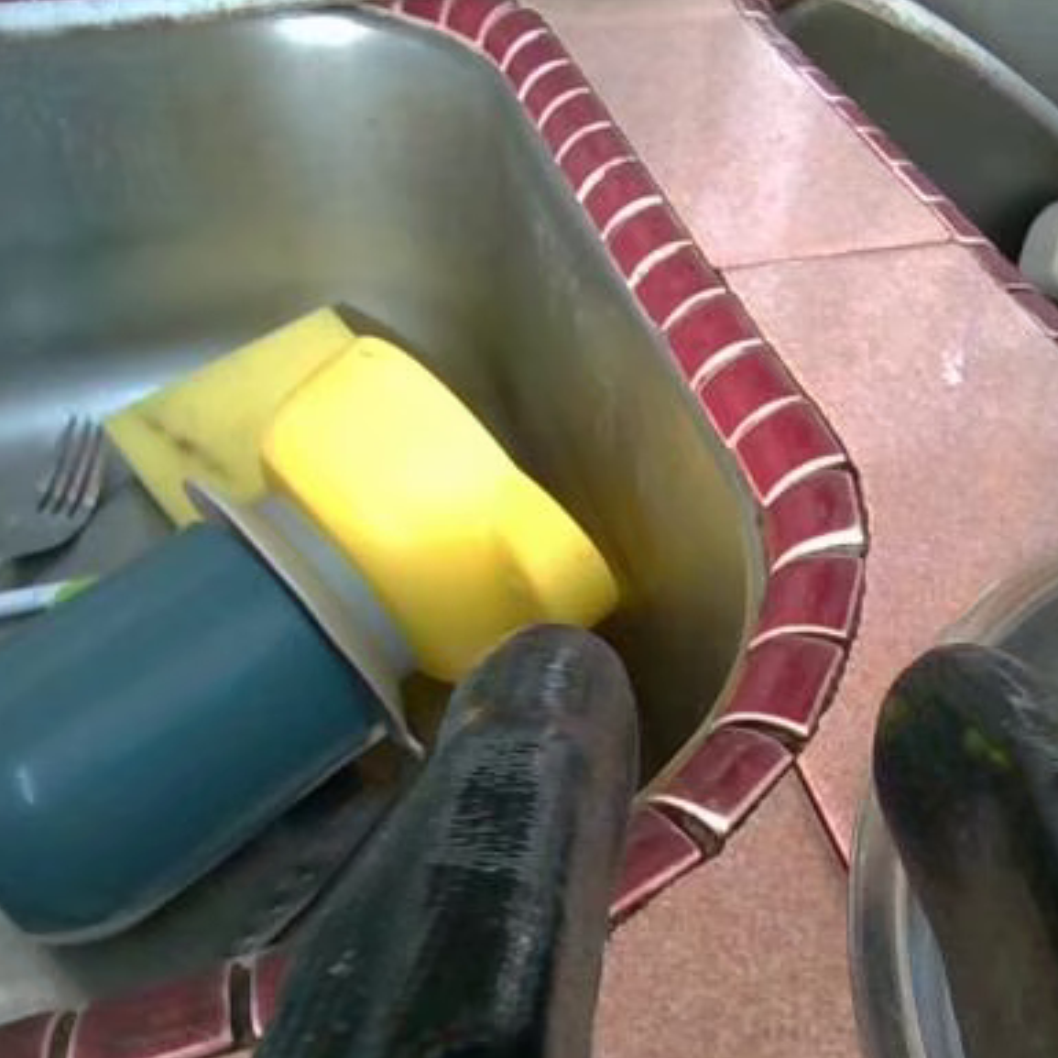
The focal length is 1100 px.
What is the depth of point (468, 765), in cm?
7.6
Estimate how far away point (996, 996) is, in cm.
7.4
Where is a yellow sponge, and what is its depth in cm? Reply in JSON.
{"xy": [465, 548], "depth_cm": 28.4}
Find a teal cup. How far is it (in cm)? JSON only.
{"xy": [125, 740], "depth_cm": 26.0}
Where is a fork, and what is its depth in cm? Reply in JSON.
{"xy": [70, 493], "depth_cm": 39.3}
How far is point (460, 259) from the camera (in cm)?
37.6
